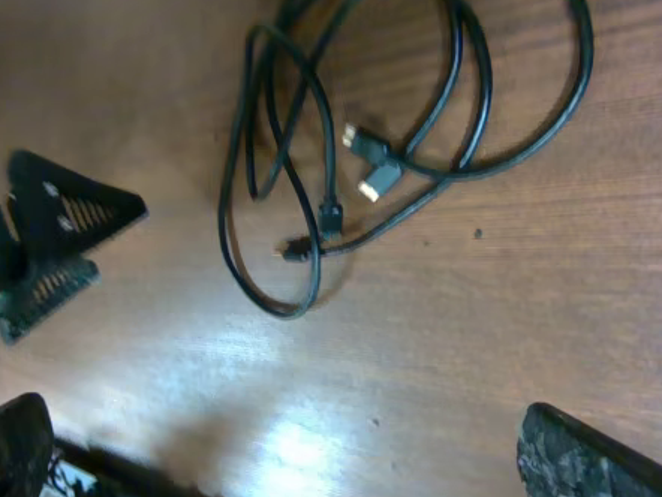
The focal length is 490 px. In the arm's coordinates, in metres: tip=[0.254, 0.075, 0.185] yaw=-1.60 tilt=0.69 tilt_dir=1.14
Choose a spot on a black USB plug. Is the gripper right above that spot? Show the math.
Black USB plug: pixel (369, 147)
Spot straight below the gripper: (524, 260)
Gap right in the image ~ -0.083 m
Gap up in the image ~ 0.057 m
Image right, in the arm's axes = (cos(yaw), sin(yaw)) = (cos(-1.60), sin(-1.60)) = (-0.029, -1.000)
Image up, in the arm's axes = (-sin(yaw), cos(yaw)) = (1.000, -0.029)
Move = gap right * image right + gap up * image up = -0.083 * (-0.029, -1.000) + 0.057 * (1.000, -0.029) = (0.059, 0.081) m
New position = tip + move = (0.254, 0.075) + (0.059, 0.081) = (0.313, 0.156) m
Length of the move = sqrt(0.059**2 + 0.081**2) = 0.100 m
Lined up (within 0.02 m)? 0.100 >= 0.02, so no
